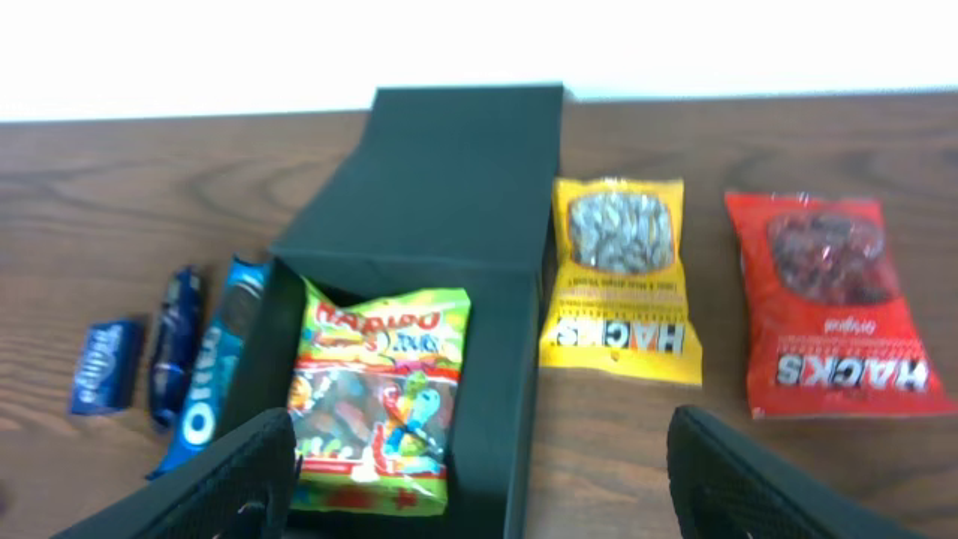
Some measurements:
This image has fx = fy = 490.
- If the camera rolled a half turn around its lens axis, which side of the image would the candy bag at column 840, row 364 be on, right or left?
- Left
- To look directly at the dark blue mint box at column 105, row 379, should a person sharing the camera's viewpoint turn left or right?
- Left
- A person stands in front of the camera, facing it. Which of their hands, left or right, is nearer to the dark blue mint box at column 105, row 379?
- Right
